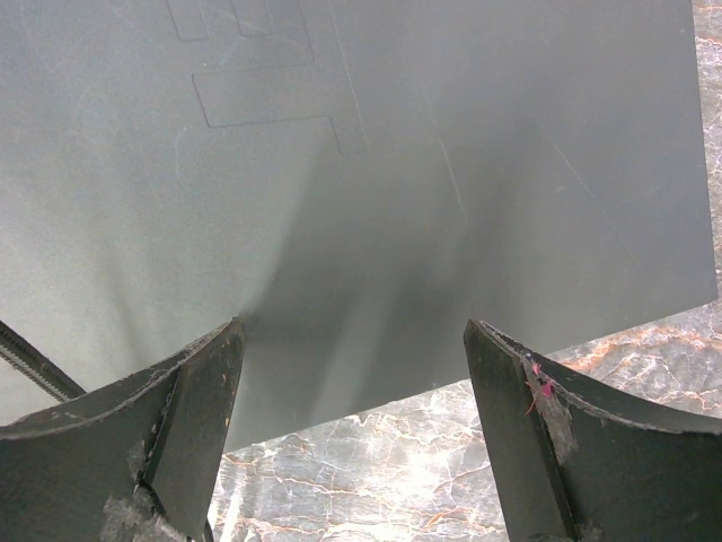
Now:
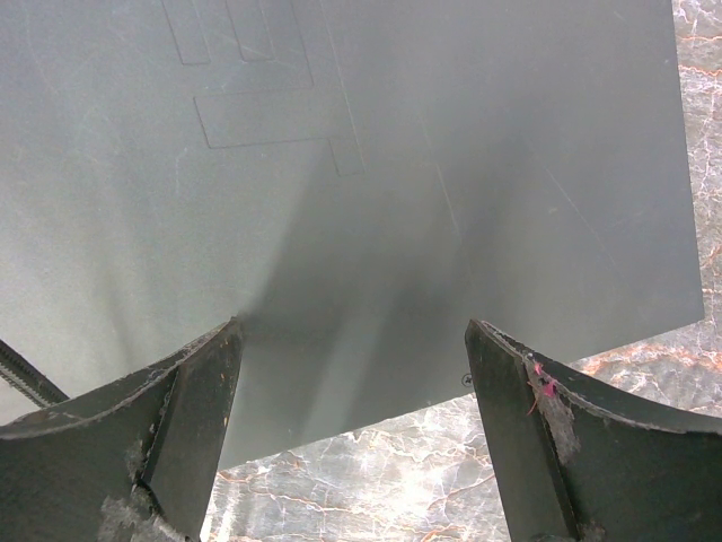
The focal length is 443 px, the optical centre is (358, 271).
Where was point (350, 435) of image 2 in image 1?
[355, 418]
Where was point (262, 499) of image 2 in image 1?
[269, 482]
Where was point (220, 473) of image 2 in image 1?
[227, 456]
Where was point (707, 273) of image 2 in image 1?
[720, 254]
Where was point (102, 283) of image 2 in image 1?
[103, 266]
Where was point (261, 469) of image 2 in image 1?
[267, 452]
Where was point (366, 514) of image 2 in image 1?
[372, 497]
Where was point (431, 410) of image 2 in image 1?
[437, 393]
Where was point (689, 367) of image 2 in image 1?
[701, 350]
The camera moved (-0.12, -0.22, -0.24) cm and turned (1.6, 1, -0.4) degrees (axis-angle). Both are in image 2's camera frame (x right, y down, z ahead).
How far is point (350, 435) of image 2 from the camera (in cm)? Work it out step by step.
Match in image 1: (355, 418)
Lens distortion: small
Without the rotation = (355, 418) rotated by (-1.6, -1, 0.4) degrees = (346, 432)
Disparity in x = 346 − 350 = -4 px, too small to triangulate
Depth ≈ 21.4 cm
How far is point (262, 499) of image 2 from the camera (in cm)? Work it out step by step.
Match in image 1: (269, 482)
Lens distortion: small
Without the rotation = (269, 482) rotated by (-1.6, -1, 0.4) degrees = (258, 498)
Disparity in x = 258 − 262 = -4 px, too small to triangulate
Depth ≈ 21.4 cm
